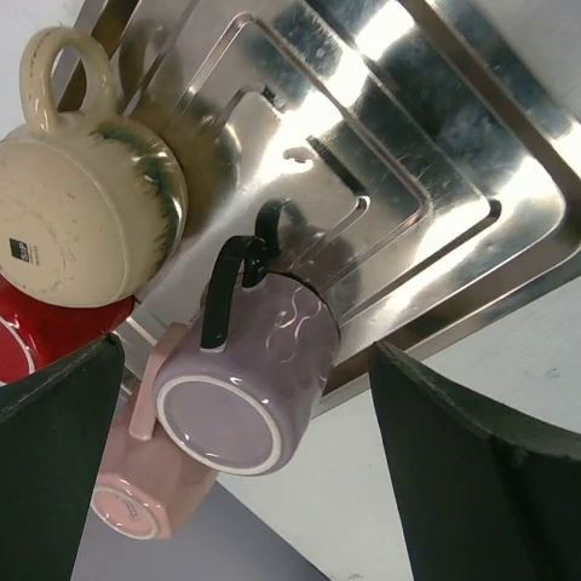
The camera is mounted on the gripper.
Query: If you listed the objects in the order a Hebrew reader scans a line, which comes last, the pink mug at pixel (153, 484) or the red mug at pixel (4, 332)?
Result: The red mug
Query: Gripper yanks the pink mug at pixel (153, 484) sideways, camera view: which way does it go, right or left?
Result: Right
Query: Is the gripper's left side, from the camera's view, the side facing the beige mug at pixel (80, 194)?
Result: Yes
